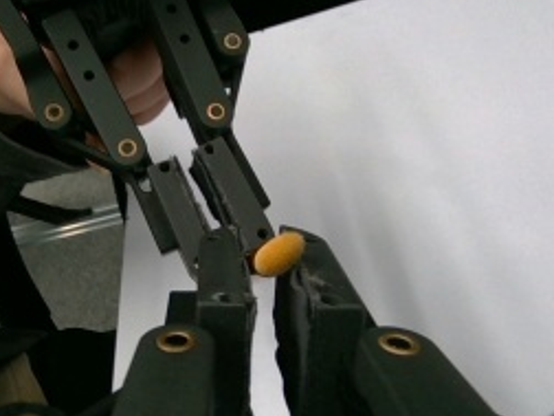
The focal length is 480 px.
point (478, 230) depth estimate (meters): 0.27
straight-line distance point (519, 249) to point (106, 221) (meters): 1.15
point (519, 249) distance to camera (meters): 0.26
